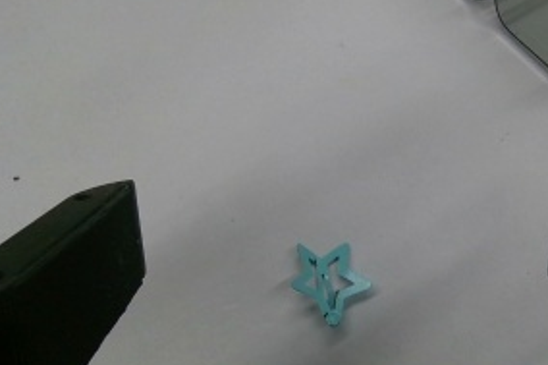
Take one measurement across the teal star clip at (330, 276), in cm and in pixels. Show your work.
True span ≈ 2.5 cm
Endpoints: (300, 244), (350, 297)
Span in pixels = √((350 − 300)² + (297 − 244)²) = 73 px
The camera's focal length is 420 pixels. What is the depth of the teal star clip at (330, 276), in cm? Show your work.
Distance from the camera = focal length × true span / span in pixels = 420 × 2.5 / 73 = 14.4 cm
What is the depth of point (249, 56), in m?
0.190
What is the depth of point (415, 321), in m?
0.138
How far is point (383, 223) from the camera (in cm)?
15.3
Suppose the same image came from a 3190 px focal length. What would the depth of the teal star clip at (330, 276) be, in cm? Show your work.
Distance from the camera = focal length × true span / span in pixels = 3190 × 2.5 / 73 = 109.2 cm
